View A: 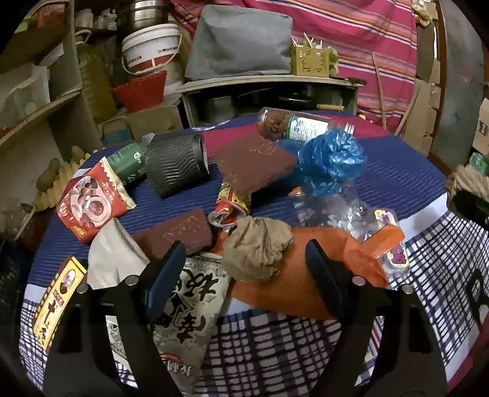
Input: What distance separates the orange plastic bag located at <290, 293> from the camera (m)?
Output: 0.108
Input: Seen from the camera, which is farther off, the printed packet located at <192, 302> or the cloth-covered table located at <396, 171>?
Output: cloth-covered table
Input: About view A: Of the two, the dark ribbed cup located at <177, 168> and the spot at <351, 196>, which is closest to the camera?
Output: spot at <351, 196>
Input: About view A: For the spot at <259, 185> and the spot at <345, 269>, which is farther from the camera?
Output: spot at <259, 185>
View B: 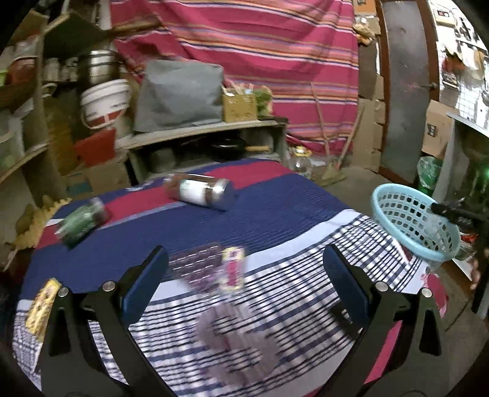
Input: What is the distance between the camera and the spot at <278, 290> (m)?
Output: 0.202
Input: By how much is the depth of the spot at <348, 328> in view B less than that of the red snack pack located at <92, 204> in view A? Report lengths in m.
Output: 0.036
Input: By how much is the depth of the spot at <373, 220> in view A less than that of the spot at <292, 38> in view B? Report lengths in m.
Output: 0.811
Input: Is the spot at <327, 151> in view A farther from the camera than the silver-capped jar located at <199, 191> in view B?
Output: no
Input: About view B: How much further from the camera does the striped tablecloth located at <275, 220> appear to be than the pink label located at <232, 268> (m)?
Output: 0.085
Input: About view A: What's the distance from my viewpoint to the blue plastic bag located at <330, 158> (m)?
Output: 0.134
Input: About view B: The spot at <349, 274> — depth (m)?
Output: 0.075
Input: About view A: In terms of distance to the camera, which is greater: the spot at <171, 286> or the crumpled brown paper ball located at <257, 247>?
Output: crumpled brown paper ball located at <257, 247>
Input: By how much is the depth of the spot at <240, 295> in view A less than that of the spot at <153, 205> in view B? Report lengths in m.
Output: 0.252
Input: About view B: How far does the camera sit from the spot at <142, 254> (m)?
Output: 0.261
